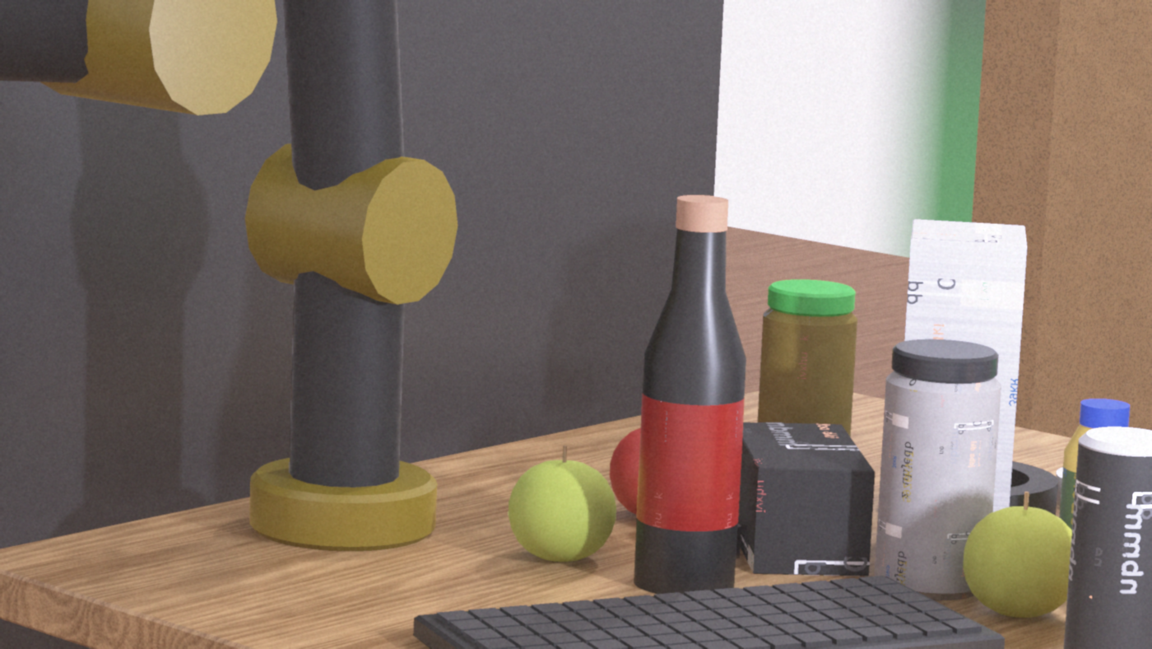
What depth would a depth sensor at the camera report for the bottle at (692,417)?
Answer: Somewhere near 6.3 feet.
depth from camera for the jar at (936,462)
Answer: About 6.4 feet from the camera.
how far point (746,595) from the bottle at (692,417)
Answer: Estimated: 0.4 feet.
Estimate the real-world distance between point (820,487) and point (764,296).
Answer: Around 16.4 feet, point to point.
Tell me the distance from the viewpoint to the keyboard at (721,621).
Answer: That's 6.0 feet.
